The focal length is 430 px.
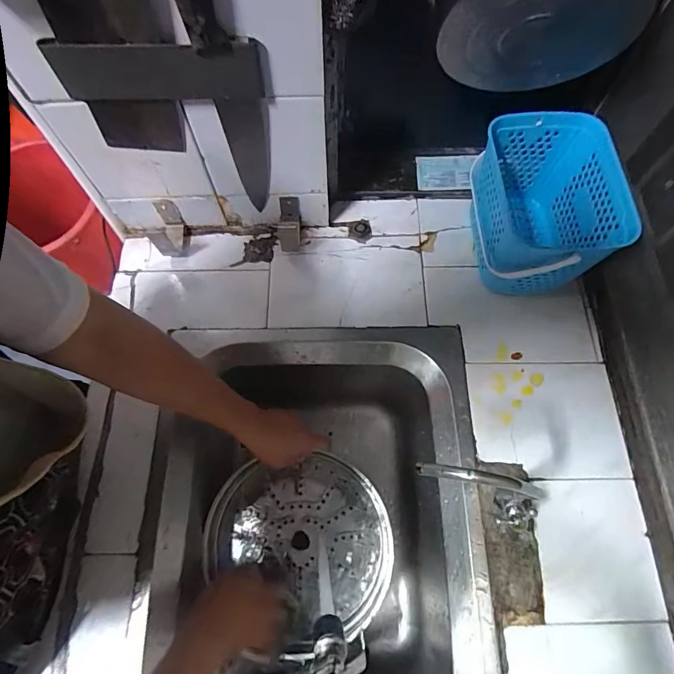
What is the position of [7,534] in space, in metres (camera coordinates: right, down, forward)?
(-0.228, 0.136, 0.297)

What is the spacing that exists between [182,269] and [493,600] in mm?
575

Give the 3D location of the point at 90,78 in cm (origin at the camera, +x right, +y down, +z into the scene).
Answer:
(-23.9, -25.2, 41.8)

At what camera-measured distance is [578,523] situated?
1.664 feet

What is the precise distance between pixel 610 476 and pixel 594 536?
0.075 meters

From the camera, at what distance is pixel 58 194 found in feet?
2.492

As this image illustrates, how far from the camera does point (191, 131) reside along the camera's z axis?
1.602ft

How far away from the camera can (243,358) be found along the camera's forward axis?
59.3cm

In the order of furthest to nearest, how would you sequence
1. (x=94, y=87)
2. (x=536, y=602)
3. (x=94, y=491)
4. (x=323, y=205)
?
(x=323, y=205) > (x=94, y=491) > (x=536, y=602) > (x=94, y=87)

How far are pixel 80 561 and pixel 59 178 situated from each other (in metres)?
0.617

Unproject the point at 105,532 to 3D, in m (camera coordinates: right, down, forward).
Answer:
(-0.275, 0.233, 0.510)

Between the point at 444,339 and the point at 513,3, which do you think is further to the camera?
the point at 444,339

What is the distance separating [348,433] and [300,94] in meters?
0.527

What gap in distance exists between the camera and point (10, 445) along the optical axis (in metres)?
0.304

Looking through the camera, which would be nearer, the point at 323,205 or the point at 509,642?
the point at 509,642

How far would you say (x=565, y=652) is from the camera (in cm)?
45.9

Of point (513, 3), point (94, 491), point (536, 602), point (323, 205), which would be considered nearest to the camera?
point (513, 3)

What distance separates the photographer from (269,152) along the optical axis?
1.715 feet

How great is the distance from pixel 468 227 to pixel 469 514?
0.402 metres

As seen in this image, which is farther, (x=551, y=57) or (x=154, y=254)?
(x=154, y=254)

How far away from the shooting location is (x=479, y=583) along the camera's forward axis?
1.559 feet

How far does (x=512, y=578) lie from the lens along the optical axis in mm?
478

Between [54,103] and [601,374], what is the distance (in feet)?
2.354
